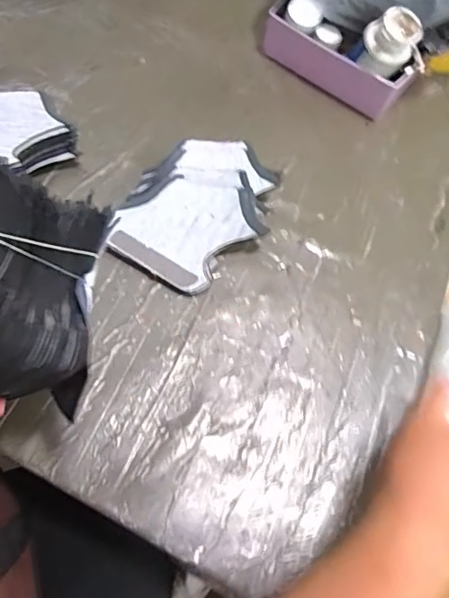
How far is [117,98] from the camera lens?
0.561m

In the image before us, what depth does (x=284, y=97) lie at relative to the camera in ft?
1.932

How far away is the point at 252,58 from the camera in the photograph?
0.608m

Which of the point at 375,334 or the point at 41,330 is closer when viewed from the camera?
the point at 41,330

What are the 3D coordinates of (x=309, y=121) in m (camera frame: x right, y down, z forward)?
(0.097, -0.204, 0.578)

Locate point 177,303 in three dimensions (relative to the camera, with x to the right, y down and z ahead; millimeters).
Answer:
(-43, 2, 482)

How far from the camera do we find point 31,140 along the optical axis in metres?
0.471

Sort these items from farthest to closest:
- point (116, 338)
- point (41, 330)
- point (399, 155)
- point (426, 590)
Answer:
1. point (399, 155)
2. point (116, 338)
3. point (426, 590)
4. point (41, 330)

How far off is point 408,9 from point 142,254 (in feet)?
1.193

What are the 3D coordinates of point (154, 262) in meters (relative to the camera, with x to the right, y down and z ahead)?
(-0.065, -0.036, 0.482)

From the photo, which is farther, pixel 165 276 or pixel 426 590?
pixel 165 276

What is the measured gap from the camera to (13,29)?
56.8cm

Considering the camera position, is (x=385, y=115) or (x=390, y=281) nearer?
(x=390, y=281)

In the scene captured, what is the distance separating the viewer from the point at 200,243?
0.487 meters

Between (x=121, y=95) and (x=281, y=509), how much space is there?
0.440 metres

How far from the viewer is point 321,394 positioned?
18.56 inches

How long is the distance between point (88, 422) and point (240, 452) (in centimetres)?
12.4

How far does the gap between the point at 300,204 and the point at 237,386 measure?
7.76 inches

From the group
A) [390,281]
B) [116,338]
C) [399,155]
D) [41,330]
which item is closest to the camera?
[41,330]

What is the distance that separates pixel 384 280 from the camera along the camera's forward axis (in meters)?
0.514

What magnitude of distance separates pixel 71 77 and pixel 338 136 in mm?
311

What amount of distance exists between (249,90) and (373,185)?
18.3 centimetres

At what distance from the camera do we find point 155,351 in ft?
1.523
